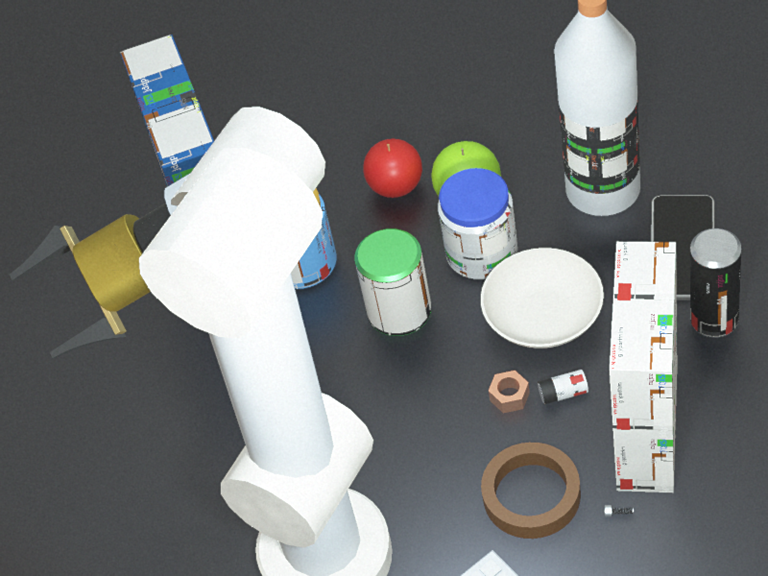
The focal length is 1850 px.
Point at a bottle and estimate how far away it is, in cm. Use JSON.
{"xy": [598, 110], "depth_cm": 201.6}
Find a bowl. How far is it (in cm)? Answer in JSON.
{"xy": [541, 298], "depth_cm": 209.4}
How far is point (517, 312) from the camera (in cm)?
208.7
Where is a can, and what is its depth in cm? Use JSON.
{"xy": [715, 282], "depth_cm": 195.2}
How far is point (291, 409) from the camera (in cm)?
164.2
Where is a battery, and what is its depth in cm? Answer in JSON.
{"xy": [563, 387], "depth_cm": 199.4}
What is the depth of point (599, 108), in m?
2.013
